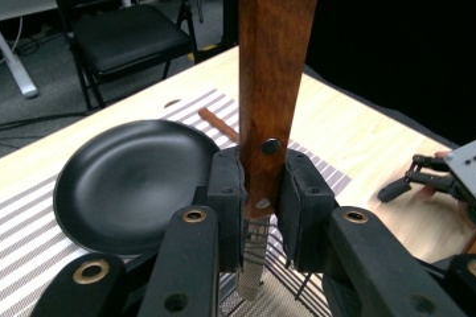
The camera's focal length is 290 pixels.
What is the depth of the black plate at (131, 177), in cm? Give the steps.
Real size ≈ 20.0 cm
Edges: (82, 245), (174, 123)
Apparent size = √((174 − 82)² + (245 − 123)²) = 153 px
Distance from the camera = focal length × real size ÷ apparent size = 290 × 20.0 ÷ 153 = 37.9 cm
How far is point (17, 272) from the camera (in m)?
0.30
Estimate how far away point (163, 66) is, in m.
1.71
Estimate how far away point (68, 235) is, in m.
0.30
